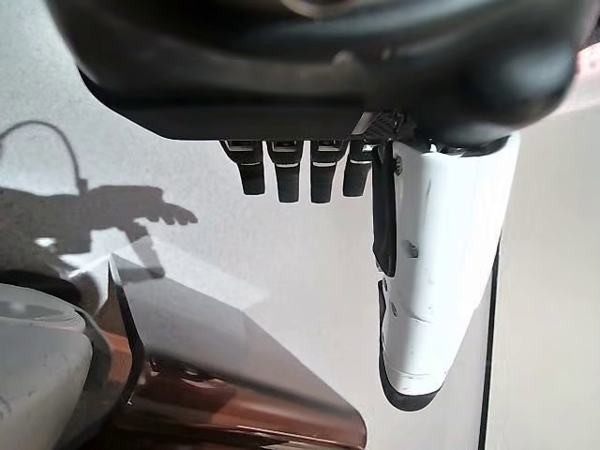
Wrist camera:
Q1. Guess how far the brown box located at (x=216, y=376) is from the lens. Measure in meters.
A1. Around 0.214 m

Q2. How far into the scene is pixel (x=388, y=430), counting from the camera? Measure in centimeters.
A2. Around 96.1 cm

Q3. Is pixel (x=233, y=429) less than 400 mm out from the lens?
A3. Yep

